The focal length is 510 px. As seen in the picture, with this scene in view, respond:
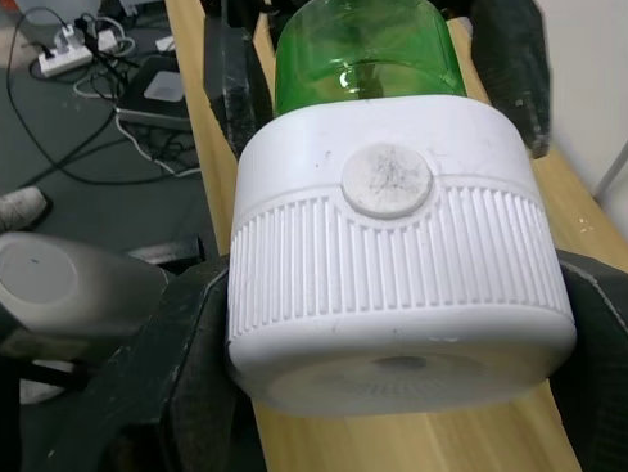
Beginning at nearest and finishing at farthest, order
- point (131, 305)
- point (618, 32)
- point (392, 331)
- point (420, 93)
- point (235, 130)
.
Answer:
point (392, 331) → point (420, 93) → point (235, 130) → point (618, 32) → point (131, 305)

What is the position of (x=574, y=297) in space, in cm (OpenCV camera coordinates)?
(4.0, 1.0, 7.6)

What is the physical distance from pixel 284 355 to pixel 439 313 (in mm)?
21

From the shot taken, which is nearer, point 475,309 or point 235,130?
point 475,309

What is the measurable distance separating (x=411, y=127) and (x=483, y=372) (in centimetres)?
3.9

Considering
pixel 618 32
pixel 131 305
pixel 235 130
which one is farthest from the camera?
pixel 131 305

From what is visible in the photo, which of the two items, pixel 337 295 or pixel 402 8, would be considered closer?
pixel 337 295

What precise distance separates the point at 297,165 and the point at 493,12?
96 millimetres

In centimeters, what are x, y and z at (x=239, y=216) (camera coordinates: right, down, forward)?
(-1.2, -0.3, 8.3)

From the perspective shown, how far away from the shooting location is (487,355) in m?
0.069

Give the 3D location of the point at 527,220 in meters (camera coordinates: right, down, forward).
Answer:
(0.031, -0.002, 0.072)

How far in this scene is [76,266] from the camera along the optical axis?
0.393 metres

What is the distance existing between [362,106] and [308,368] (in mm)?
41

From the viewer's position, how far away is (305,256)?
0.068 m

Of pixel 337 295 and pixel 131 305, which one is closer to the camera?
pixel 337 295

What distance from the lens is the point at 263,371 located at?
2.80 inches

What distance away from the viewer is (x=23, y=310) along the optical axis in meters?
0.351

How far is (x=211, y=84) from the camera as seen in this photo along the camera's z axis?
138 mm

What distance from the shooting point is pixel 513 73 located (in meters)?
0.126

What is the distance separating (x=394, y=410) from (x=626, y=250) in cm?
33.6

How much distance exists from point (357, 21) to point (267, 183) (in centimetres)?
5.2

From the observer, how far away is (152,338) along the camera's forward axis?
0.227ft

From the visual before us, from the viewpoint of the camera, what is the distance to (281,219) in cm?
7.3
